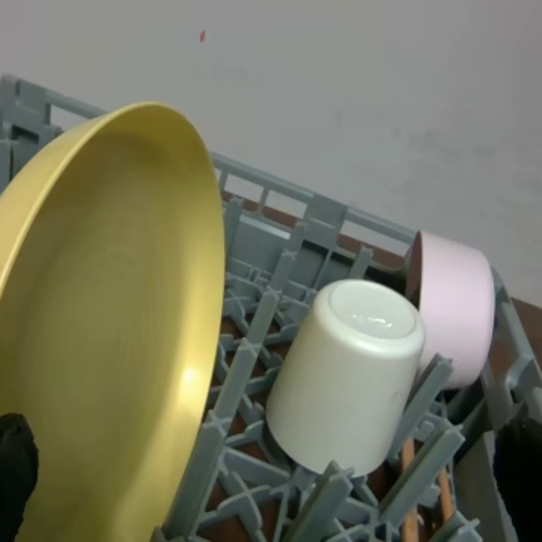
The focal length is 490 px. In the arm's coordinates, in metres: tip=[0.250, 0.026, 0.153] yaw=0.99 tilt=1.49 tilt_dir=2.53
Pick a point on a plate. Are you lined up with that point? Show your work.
Plate: pixel (77, 331)
Spot straight below the gripper: below the image
Offset right in the image ~ -0.054 m
Offset up in the image ~ 0.083 m
Image right, in the arm's axes = (cos(yaw), sin(yaw)) = (cos(0.99), sin(0.99)) = (0.549, 0.836)
Image up, in the arm's axes = (-sin(yaw), cos(yaw)) = (-0.836, 0.549)
Move = offset right * image right + offset up * image up = -0.054 * (0.549, 0.836) + 0.083 * (-0.836, 0.549) = (-0.099, 0.000) m
New position = tip + move = (0.250, 0.026) + (-0.099, 0.000) = (0.151, 0.026) m
Distance to move = sqrt((-0.099)**2 + 0.000**2) = 0.099 m
Lined up (within 0.02 m)? 0.099 >= 0.02, so no
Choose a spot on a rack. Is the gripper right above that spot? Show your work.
Rack: pixel (273, 258)
Spot straight below the gripper: below the image
Offset right in the image ~ 0.054 m
Offset up in the image ~ 0.325 m
Image right, in the arm's axes = (cos(yaw), sin(yaw)) = (cos(0.99), sin(0.99)) = (0.549, 0.836)
Image up, in the arm's axes = (-sin(yaw), cos(yaw)) = (-0.836, 0.549)
Move = offset right * image right + offset up * image up = 0.054 * (0.549, 0.836) + 0.325 * (-0.836, 0.549) = (-0.242, 0.224) m
New position = tip + move = (0.250, 0.026) + (-0.242, 0.224) = (0.008, 0.250) m
Distance to move = sqrt((-0.242)**2 + 0.224**2) = 0.330 m
Lined up (within 0.02 m)? 0.330 >= 0.02, so no
